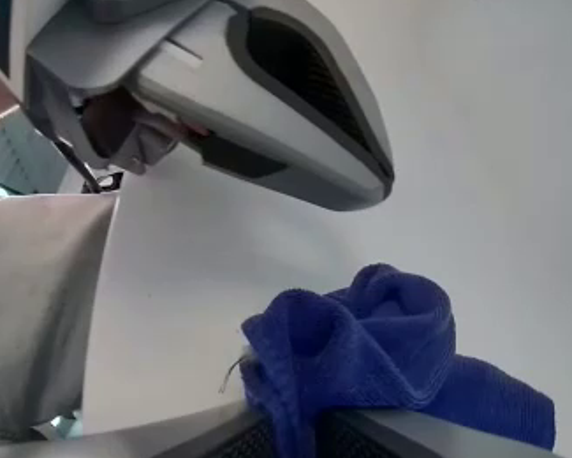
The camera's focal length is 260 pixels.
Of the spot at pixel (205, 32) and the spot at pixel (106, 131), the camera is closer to the spot at pixel (205, 32).
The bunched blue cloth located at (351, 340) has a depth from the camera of 94 mm.
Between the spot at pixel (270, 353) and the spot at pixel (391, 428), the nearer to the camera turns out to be the spot at pixel (391, 428).
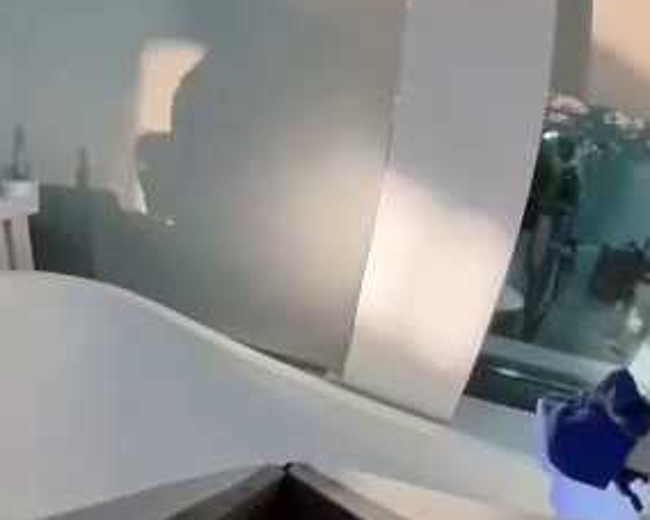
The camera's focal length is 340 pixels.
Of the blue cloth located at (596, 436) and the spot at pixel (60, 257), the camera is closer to the blue cloth located at (596, 436).
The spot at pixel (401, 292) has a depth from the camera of 539 mm.
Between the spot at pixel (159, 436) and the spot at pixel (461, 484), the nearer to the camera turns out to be the spot at pixel (461, 484).
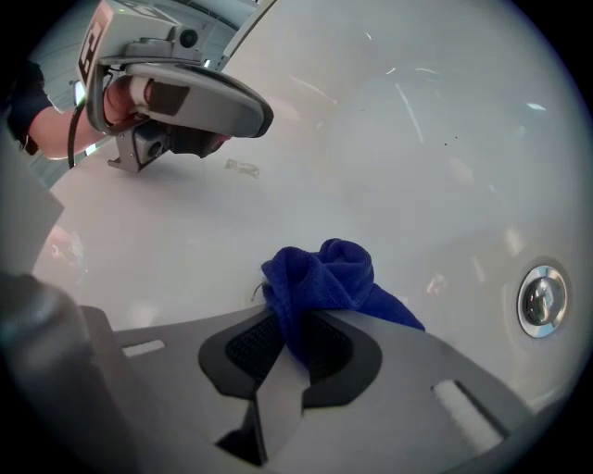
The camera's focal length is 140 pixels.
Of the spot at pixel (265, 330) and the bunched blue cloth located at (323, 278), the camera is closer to the spot at pixel (265, 330).
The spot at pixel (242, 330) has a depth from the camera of 63 mm.
